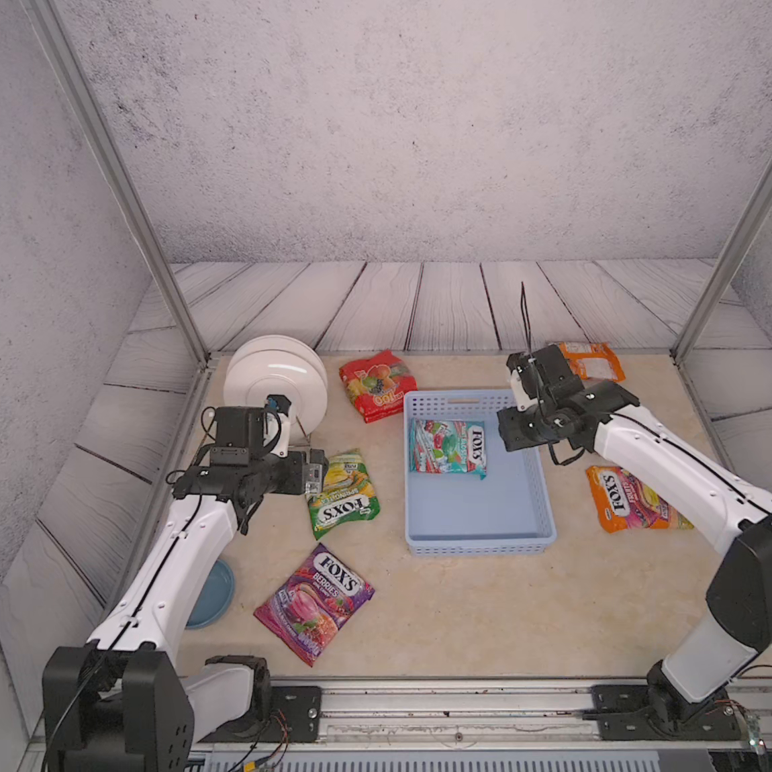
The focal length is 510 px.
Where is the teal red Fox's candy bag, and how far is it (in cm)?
(444, 448), 103.3 cm
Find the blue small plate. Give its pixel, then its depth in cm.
(217, 587), 86.5 cm
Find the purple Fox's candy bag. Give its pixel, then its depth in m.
(304, 612), 0.824 m
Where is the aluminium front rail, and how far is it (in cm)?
(431, 717), 75.8 cm
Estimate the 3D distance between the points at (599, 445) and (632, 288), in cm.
68.2
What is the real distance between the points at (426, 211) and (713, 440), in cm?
80.0
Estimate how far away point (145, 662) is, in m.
0.401
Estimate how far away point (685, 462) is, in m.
0.518
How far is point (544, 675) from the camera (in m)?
0.782
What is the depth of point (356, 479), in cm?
98.8
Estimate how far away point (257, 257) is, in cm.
107.0
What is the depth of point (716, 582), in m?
0.483
